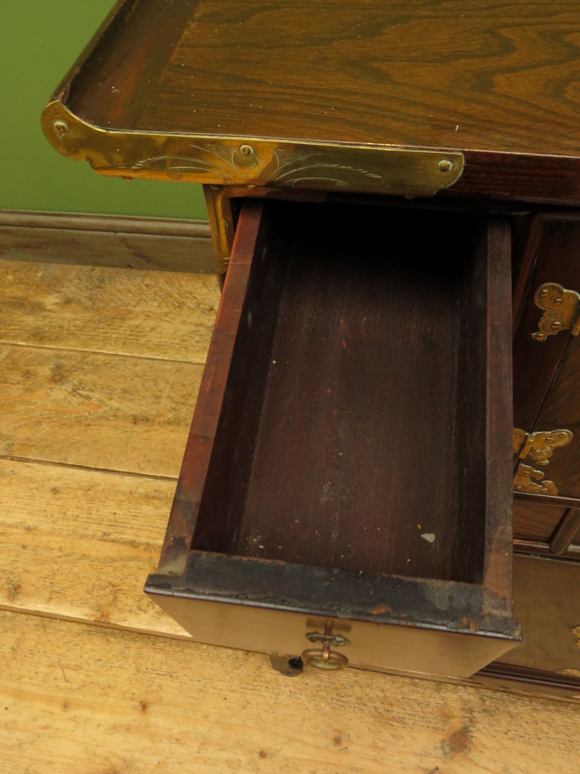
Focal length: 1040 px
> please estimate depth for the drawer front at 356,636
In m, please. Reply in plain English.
Depth: 0.482m.
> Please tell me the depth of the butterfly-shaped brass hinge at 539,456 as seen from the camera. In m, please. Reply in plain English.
0.671m or so.
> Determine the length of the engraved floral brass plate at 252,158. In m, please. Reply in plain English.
It comes to about 0.216m.
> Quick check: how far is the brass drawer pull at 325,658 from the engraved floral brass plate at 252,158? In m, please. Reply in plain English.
My estimate is 0.257m.
